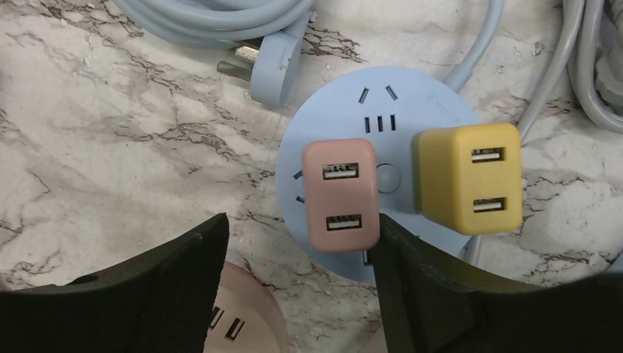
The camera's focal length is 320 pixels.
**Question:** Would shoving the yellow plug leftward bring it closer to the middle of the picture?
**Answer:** yes

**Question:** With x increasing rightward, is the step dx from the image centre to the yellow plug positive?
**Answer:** yes

